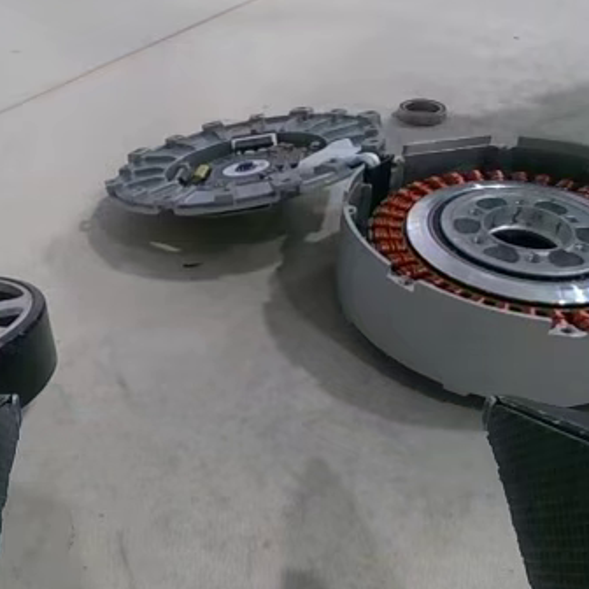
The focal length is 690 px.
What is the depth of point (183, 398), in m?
0.163
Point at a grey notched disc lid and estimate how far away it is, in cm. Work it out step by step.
Location: (232, 167)
Edge pixels: (109, 193), (381, 131)
Span in pixels = √((381 − 109)² + (193 − 131)²) = 279 px
Actual span ≈ 9.0 cm
Depth = focal length × actual span ÷ span in pixels = 690 × 9.0 ÷ 279 = 22.3 cm
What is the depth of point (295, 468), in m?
0.144
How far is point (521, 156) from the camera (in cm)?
19.8
